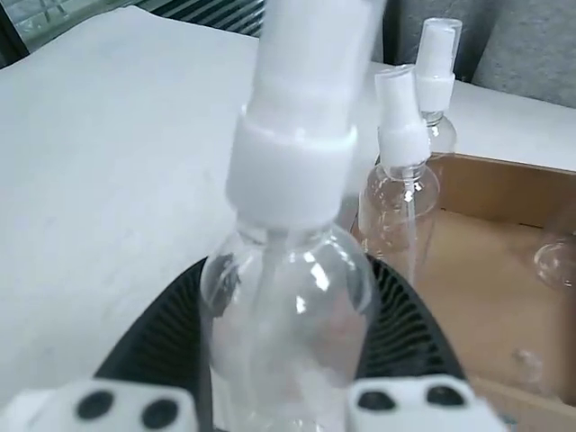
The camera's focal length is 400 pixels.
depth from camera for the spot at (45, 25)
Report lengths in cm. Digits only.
66.4
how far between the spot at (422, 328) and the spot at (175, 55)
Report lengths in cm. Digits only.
58.8
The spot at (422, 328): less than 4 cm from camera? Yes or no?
No
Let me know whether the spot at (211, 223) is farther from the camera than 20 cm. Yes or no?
Yes
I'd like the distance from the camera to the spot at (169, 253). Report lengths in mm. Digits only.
323
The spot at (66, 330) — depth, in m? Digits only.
0.280
